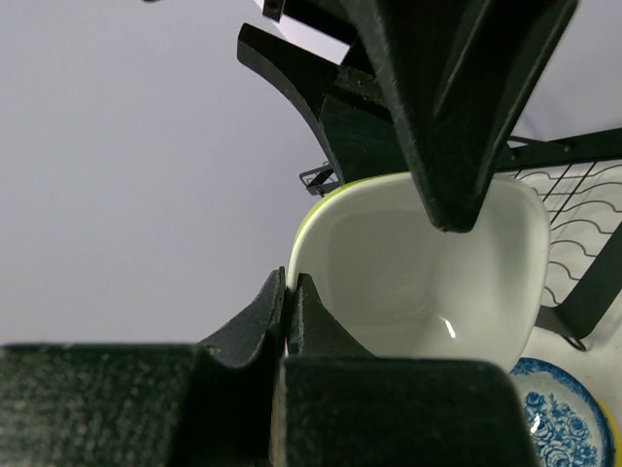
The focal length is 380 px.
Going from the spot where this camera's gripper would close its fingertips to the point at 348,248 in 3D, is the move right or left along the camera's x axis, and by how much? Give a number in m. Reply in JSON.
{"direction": "right", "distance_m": 0.021}

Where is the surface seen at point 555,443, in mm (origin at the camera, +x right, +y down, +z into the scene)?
(210, 176, 321)

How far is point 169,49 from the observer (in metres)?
0.680

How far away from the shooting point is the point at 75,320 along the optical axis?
1.834 ft

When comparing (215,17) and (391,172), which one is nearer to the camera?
(391,172)

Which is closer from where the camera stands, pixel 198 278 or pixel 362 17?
pixel 362 17

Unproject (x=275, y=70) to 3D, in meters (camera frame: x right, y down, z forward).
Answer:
(-0.016, -0.077, 0.176)

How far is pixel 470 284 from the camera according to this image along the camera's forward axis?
166 mm

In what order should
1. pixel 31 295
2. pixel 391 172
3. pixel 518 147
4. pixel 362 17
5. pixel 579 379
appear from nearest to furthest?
pixel 362 17
pixel 391 172
pixel 579 379
pixel 31 295
pixel 518 147

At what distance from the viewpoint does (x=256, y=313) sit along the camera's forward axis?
0.325ft

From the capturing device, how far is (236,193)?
71.8cm

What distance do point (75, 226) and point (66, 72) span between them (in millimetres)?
242

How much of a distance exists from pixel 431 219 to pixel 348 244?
0.119 ft

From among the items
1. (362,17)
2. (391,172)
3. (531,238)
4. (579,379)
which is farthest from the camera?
(579,379)

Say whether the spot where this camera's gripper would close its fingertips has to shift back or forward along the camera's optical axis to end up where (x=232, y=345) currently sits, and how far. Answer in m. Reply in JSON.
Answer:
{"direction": "back", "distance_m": 0.072}

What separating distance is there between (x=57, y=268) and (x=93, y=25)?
15.59 inches

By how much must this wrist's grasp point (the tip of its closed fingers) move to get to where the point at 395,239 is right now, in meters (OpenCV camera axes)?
(0.041, -0.016, 0.006)

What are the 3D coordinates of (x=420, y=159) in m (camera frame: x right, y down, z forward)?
(0.033, -0.023, 0.113)

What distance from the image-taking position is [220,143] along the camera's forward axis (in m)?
0.712

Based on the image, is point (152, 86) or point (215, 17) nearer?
point (152, 86)

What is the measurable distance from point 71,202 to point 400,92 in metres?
0.604

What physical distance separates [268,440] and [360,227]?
0.291 ft

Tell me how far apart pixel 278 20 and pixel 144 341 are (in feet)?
1.826

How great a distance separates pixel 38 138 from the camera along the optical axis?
56.0 cm

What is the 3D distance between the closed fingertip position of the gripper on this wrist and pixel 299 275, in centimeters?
1.7

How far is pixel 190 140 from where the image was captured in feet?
2.237

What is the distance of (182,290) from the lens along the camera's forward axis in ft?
2.113
